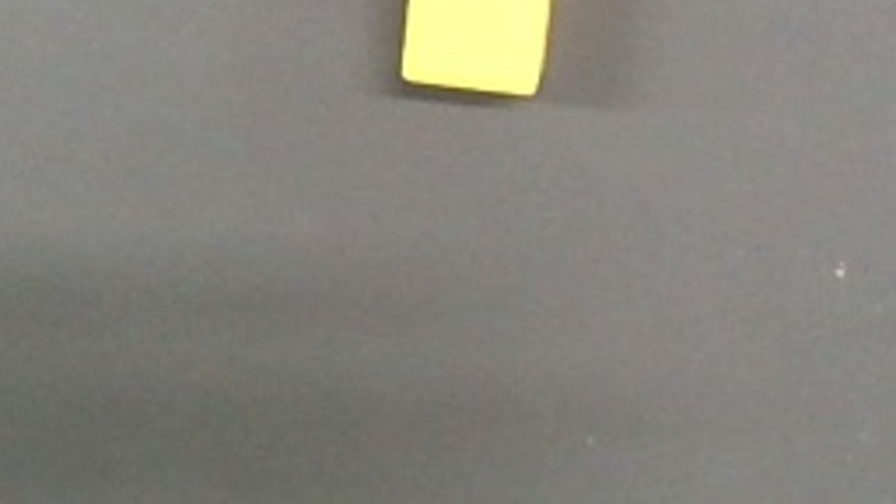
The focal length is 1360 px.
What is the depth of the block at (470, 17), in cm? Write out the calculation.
True size ≈ 5.2 cm
Endpoints: (409, 10), (548, 26)
Apparent size = sqrt((548 - 409)^2 + (26 - 10)^2) = 140 px
Depth = focal length * true size / apparent size = 1360 * 5.2 / 140 = 50.5 cm
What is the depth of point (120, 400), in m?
0.576
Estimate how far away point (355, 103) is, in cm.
55.4
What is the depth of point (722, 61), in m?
0.547
